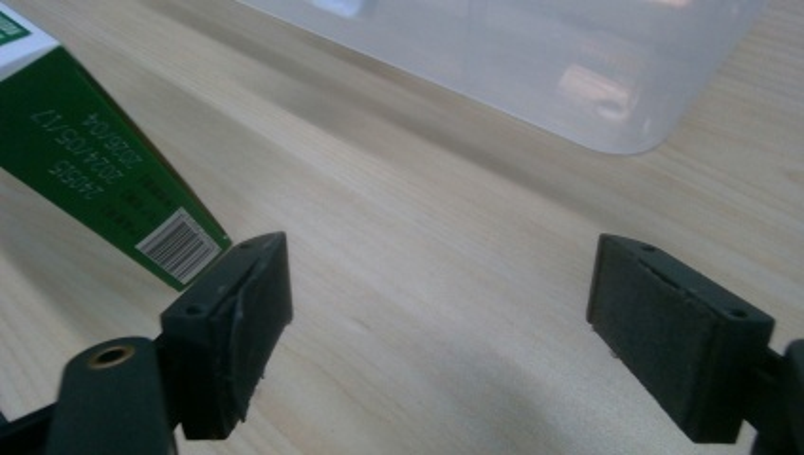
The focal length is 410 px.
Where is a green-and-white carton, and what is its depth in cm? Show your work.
Position in the image: (76, 150)
Edges: (44, 195), (124, 115)
Span in pixels = √((124 - 44)² + (195 - 115)²) = 113 px
Real span ≈ 2.7 cm
Distance = focal length · real span / span in pixels = 410 · 2.7 / 113 = 9.8 cm
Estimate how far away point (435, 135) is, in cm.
19.7
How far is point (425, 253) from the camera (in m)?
0.17
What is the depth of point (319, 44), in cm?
23.9
